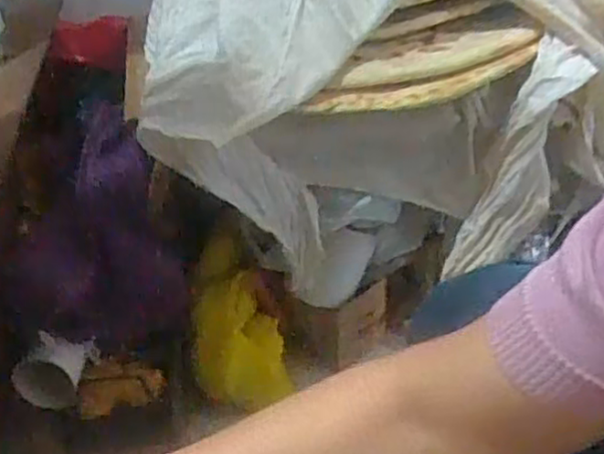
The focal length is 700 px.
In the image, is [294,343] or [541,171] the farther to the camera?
[294,343]

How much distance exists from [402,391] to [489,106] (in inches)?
20.53

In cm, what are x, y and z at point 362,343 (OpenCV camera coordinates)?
(9.0, 18.7, 112.6)

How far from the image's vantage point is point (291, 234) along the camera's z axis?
33.85 inches

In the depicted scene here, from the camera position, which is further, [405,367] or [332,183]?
[332,183]

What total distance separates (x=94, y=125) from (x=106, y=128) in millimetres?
16

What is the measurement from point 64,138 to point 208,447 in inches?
23.73

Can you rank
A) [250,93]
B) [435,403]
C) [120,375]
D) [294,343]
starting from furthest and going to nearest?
[294,343], [120,375], [250,93], [435,403]

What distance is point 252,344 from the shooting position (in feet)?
3.480

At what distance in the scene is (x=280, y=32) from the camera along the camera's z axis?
0.782 m

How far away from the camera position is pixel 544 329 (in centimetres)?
32.2

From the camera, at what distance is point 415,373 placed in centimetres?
37.3

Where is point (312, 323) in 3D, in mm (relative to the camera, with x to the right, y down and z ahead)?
(11, 150, 1085)

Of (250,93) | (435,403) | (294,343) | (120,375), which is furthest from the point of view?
(294,343)

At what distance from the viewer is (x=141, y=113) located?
30.39 inches

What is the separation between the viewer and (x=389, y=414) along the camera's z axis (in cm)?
36.6

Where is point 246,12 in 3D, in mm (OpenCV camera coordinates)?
(-66, -233, 789)

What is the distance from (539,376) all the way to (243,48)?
1.793 feet

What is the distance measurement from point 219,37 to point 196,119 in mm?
95

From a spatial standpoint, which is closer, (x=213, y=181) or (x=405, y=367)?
(x=405, y=367)

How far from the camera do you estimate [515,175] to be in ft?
2.826

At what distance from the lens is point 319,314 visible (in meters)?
1.078

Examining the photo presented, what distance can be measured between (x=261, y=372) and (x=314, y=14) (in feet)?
1.779
